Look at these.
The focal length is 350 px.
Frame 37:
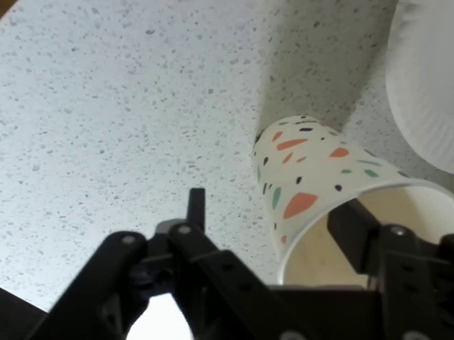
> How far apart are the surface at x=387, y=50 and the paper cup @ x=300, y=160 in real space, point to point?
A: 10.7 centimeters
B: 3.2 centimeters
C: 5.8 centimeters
A
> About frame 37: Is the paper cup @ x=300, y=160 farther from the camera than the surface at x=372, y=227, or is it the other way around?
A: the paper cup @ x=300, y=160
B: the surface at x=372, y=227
A
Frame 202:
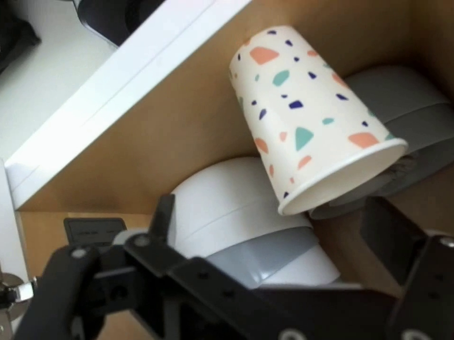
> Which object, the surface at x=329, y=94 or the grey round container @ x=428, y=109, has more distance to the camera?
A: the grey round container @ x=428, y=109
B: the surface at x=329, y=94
A
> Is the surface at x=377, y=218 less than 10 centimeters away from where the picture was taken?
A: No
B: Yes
A
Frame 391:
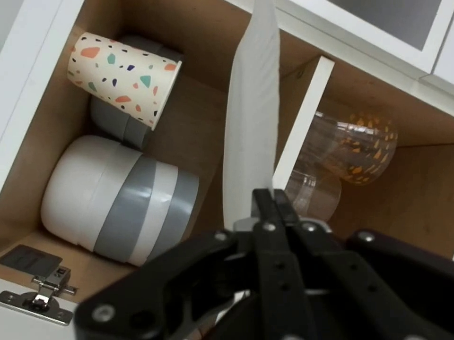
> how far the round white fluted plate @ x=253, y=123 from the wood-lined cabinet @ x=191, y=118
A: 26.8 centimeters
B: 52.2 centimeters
B
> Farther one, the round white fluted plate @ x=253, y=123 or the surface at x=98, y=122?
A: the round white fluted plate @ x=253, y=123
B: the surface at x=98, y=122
B
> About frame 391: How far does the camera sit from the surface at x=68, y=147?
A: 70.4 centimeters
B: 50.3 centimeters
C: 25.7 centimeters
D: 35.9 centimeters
B
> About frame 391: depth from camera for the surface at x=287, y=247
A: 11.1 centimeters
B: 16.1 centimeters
A
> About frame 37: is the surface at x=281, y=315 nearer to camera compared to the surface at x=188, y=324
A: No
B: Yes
B
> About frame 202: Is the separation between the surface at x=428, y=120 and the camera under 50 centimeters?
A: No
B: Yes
B
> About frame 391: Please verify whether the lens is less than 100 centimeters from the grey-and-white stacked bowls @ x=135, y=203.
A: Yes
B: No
A
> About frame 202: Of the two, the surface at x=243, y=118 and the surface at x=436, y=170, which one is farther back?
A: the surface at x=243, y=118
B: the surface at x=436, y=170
B
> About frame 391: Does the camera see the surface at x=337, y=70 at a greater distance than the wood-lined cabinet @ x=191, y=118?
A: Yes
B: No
B
